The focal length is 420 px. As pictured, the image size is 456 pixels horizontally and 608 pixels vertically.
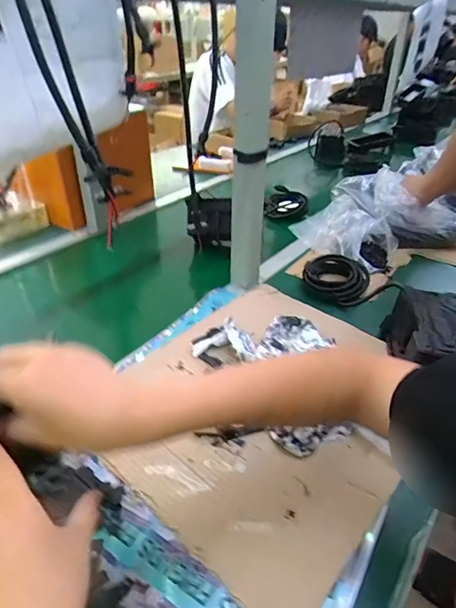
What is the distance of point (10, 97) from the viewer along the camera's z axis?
0.381 metres

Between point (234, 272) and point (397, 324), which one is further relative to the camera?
point (234, 272)

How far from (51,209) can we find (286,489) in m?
0.828

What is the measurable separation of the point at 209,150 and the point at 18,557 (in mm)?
1345

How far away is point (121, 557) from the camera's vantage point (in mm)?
403

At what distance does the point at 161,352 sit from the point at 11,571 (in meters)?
0.409

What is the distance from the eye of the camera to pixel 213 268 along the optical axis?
958mm

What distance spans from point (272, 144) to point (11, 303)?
3.620ft

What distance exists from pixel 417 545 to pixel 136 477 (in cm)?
29.7

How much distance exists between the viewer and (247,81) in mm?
667

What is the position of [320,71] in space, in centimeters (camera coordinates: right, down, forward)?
(33.0, -82.9, 149.6)

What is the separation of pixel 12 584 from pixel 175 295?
0.896 metres

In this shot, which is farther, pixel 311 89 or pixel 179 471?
pixel 311 89

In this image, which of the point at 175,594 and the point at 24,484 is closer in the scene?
the point at 24,484

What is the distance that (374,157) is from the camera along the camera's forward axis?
1691mm

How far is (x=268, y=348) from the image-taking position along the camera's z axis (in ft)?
1.942

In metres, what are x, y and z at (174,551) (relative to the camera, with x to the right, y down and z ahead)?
(-0.052, 0.242, 0.410)

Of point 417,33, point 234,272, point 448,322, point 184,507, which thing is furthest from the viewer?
point 417,33

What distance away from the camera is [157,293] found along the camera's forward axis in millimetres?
1131

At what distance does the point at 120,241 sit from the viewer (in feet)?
3.611

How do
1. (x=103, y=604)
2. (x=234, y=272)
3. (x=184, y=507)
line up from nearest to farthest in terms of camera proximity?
(x=103, y=604), (x=184, y=507), (x=234, y=272)

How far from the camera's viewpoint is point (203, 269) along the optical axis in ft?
3.156

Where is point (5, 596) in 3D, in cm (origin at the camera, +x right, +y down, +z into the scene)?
(-12.9, 16.9, 24.2)
